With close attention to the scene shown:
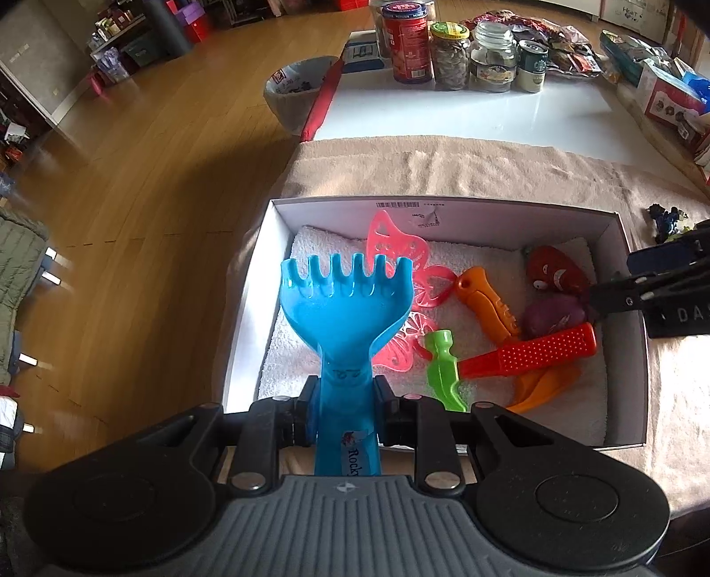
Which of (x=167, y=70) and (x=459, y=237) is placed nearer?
(x=459, y=237)

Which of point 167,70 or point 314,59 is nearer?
point 314,59

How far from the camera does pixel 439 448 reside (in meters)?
0.072

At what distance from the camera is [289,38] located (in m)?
1.295

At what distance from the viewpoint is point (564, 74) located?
1.351 feet

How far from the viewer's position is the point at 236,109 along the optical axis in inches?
42.63

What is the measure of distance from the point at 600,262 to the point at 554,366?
113mm

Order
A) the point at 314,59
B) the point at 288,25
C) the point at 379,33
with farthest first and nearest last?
the point at 288,25 > the point at 314,59 > the point at 379,33

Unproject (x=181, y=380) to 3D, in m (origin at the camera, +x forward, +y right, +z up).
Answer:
(0.709, -0.391, -0.178)

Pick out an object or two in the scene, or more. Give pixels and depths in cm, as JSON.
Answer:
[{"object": "box", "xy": [443, 204], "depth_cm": 27.0}, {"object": "blue rake", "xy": [344, 320], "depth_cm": 15.7}]

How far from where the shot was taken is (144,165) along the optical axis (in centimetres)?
111.1

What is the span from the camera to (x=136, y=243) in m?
0.934

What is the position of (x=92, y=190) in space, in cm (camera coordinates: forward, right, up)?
(119.6, -123.9, 57.3)

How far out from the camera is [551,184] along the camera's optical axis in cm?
36.5

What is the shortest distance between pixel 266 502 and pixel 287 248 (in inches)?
11.89

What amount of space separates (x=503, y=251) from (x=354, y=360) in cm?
24.2

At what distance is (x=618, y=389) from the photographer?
0.673 feet

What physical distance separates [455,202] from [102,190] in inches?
62.52
